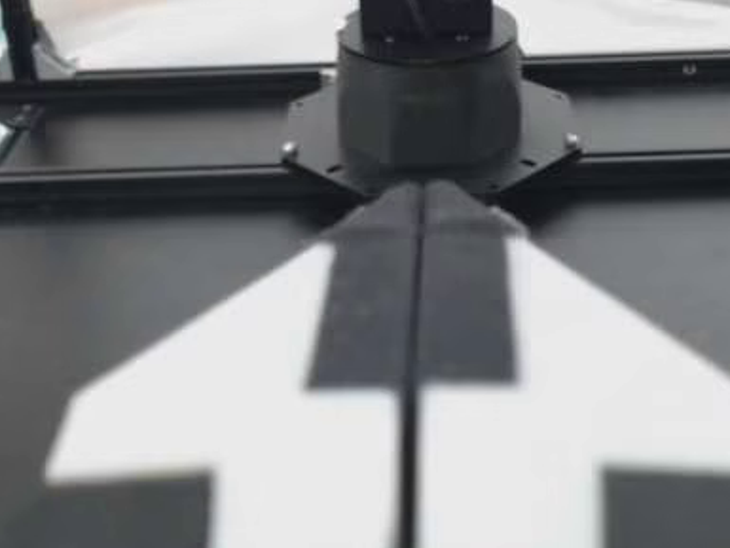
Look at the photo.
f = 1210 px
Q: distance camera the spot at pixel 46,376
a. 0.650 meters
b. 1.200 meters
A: a
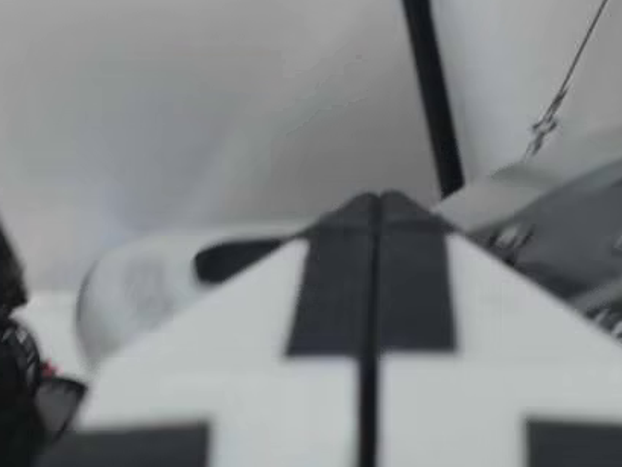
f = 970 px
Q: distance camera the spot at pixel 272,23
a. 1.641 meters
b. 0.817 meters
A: b
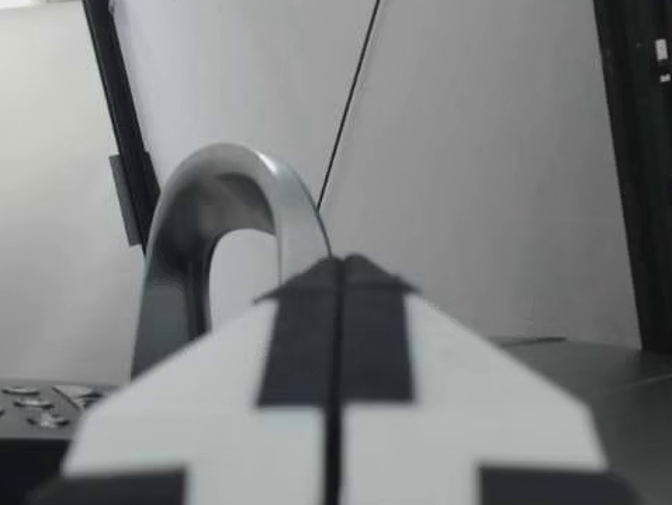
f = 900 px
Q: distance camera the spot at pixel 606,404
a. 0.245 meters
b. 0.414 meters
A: a
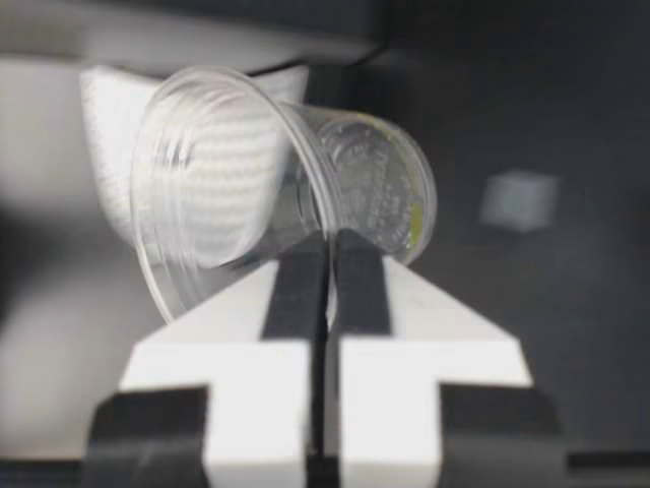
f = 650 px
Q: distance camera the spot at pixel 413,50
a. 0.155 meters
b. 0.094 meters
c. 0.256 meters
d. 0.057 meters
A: c
